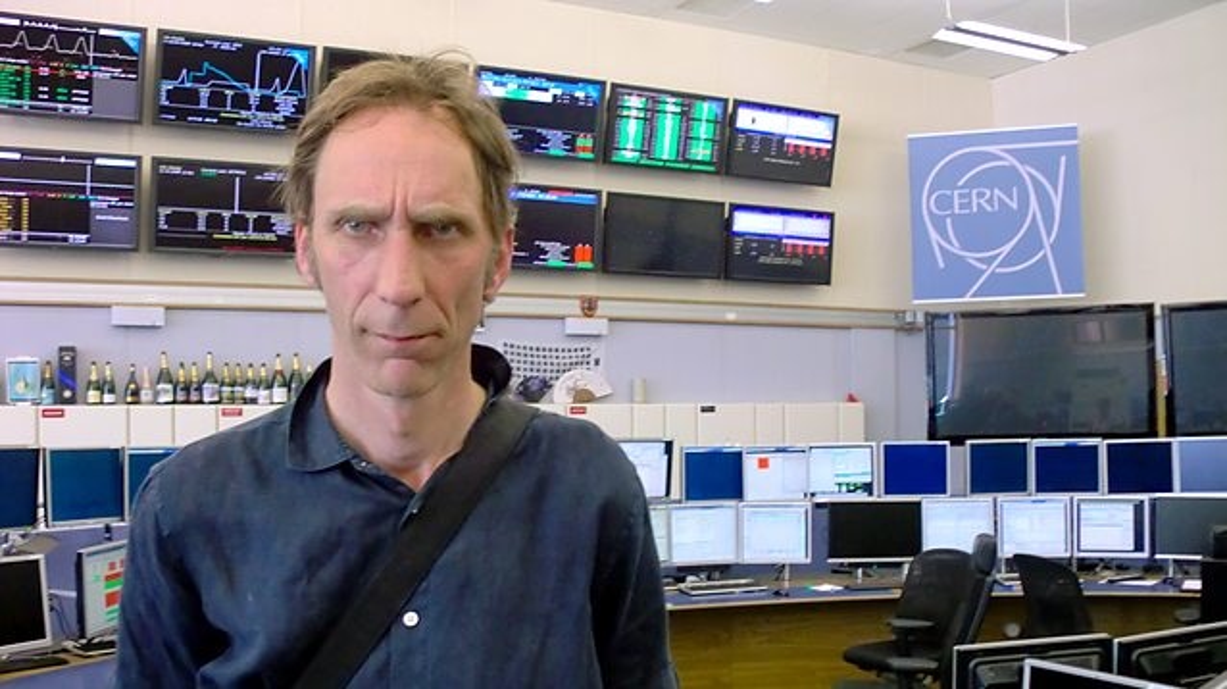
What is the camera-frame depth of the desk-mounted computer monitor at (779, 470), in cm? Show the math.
Edges: (742, 474), (808, 474)
Physical size across the view: about 34.1 cm
Apparent size = 808 - 742 = 66 px
Focal length: about 1090 px
Depth = focal length * physical size / apparent size = 1090 * 34.1 / 66 = 563.2 cm
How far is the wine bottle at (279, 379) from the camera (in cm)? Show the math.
Edges: (280, 354), (280, 404)
Physical size across the view: about 26.9 cm
Apparent size = 404 - 354 = 50 px
Depth = focal length * physical size / apparent size = 1090 * 26.9 / 50 = 586.4 cm
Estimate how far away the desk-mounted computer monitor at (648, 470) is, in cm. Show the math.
Edges: (649, 439), (649, 499)
Physical size across the view: about 30.0 cm
Apparent size = 499 - 439 = 60 px
Depth = focal length * physical size / apparent size = 1090 * 30.0 / 60 = 545.0 cm
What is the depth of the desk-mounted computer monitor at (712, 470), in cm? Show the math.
Edges: (683, 474), (743, 474)
Physical size across the view: about 30.4 cm
Apparent size = 743 - 683 = 60 px
Depth = focal length * physical size / apparent size = 1090 * 30.4 / 60 = 552.3 cm
